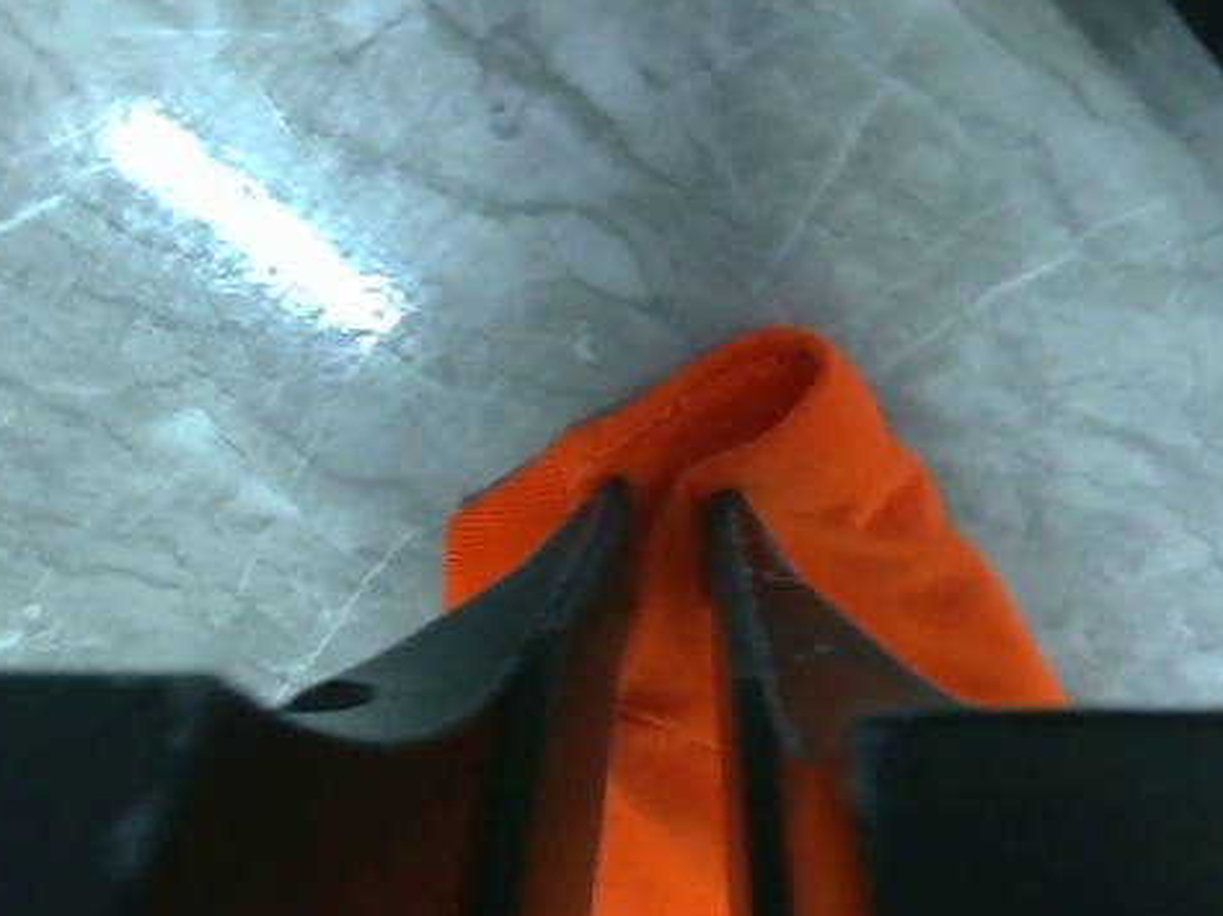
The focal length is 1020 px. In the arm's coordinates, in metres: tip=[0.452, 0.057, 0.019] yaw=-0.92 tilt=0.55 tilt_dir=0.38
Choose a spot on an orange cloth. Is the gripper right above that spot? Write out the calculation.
Orange cloth: at (771, 417)
Where the gripper would land: (667, 512)
Offset right in the picture ≈ 0.016 m
Offset up in the picture ≈ 0.013 m
Picture right, in the arm's axes = (cos(yaw), sin(yaw)) = (cos(-0.92), sin(-0.92)) = (0.606, -0.796)
Picture up, in the arm's axes = (-sin(yaw), cos(yaw)) = (0.796, 0.606)
Move = offset right × picture right + offset up × picture up = 0.016 × (0.606, -0.796) + 0.013 × (0.796, 0.606) = (0.020, -0.005) m
Goal = tip + move = (0.452, 0.057) + (0.020, -0.005) = (0.472, 0.052) m
Distance to move = √(0.020² + (-0.005)²) = 0.021 m
Lined up (within 0.02 m)? 0.021 ≥ 0.02, so no
